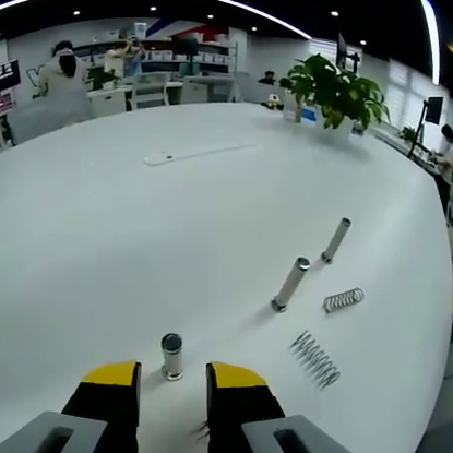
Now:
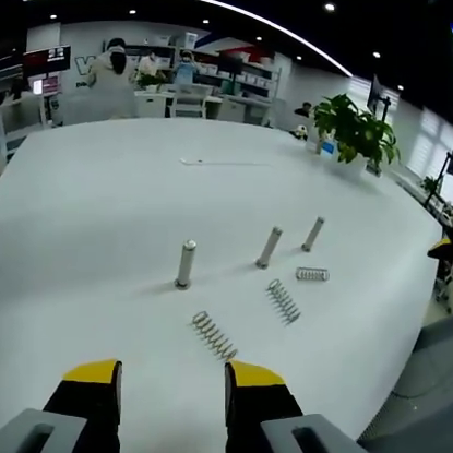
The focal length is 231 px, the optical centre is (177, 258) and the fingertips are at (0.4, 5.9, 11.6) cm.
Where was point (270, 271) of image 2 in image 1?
[291, 311]
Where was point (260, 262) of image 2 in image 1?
[278, 302]
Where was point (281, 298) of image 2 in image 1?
[312, 355]
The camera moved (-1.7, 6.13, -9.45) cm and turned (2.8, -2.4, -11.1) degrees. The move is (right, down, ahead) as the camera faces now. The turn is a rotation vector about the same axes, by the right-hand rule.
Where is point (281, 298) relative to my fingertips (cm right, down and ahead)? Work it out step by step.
Match in image 1: (312, 355)
Lens distortion: too large to triangulate
Depth ≈ 24.9 cm
Right of the camera ≈ 12.1 cm
Down from the camera ≈ 4.7 cm
Offset = (right, down, depth) − fingertips = (12.1, 4.7, 24.9) − (0.4, 5.9, 11.6) = (11.7, -1.2, 13.3) cm
Between the fingers? no
